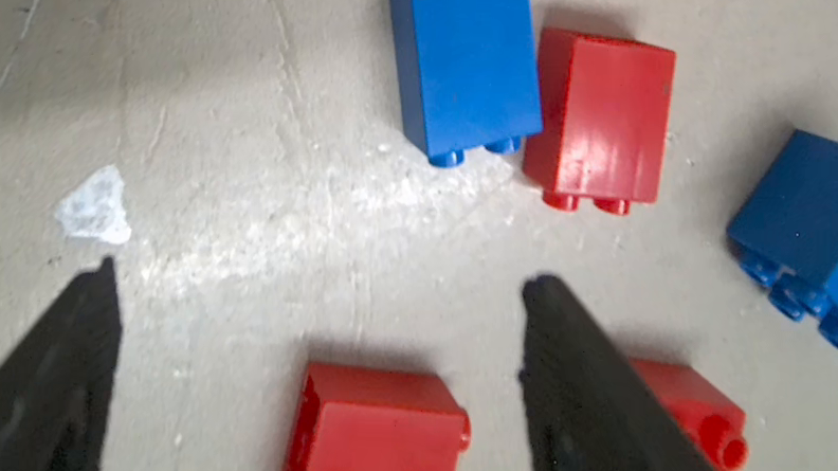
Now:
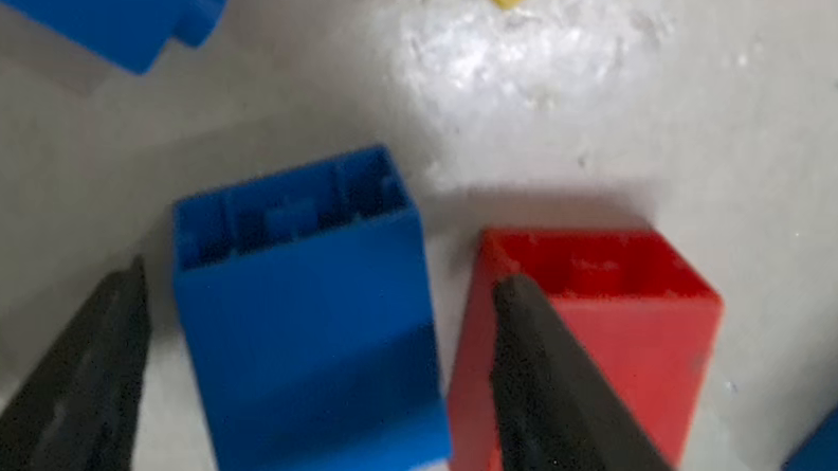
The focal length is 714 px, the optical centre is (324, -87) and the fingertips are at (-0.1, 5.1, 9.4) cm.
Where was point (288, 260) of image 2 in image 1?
out of view
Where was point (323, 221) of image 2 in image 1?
out of view
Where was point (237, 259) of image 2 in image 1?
out of view
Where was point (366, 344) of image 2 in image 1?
[499, 52]
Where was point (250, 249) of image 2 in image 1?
out of view
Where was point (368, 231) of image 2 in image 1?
out of view
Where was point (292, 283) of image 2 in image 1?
[464, 6]
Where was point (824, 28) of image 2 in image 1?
out of view
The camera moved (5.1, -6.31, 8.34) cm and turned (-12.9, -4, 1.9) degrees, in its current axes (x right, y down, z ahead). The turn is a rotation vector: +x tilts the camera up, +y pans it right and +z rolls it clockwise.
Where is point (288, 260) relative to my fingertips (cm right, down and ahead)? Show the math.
Match in image 1: out of view, so can't triangulate
Estimated depth ≈ 8.9 cm
Right of the camera ≈ -0.4 cm
Down from the camera ≈ 4.1 cm
Offset = (right, down, depth) − fingertips = (-0.4, 4.1, 8.9) − (-0.1, 5.1, 9.4) = (-0.3, -1.0, -0.5) cm
Is that point where the fingertips would close? maybe
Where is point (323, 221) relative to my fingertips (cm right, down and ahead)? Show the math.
Match in image 1: out of view, so can't triangulate
Estimated depth ≈ 9.6 cm
Right of the camera ≈ 0.0 cm
Down from the camera ≈ 3.9 cm
Offset = (right, down, depth) − fingertips = (0.0, 3.9, 9.6) − (-0.1, 5.1, 9.4) = (0.1, -1.2, 0.2) cm
Is that point where the fingertips would close? maybe
